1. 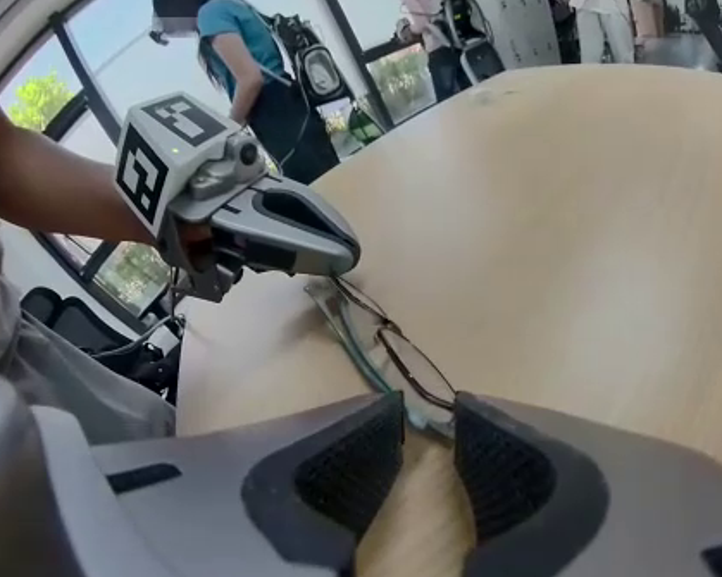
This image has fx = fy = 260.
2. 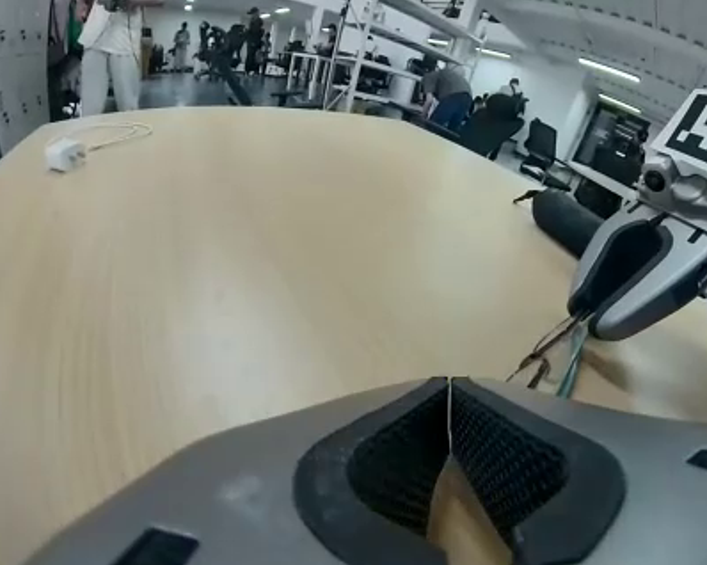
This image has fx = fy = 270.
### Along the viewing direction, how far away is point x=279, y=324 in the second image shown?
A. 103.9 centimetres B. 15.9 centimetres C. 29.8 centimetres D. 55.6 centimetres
B

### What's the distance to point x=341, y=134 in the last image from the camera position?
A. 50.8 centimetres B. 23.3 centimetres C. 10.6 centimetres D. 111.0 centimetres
A

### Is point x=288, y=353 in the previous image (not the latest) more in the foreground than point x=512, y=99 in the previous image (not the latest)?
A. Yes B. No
A

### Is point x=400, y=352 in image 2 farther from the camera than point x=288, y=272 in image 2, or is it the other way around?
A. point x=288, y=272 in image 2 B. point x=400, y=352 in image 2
A

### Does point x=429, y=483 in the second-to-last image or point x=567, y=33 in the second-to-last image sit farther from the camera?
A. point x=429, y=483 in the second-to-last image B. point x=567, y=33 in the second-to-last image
B

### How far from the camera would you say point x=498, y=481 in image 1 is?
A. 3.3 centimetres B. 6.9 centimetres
B

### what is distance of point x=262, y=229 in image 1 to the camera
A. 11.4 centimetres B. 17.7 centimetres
B

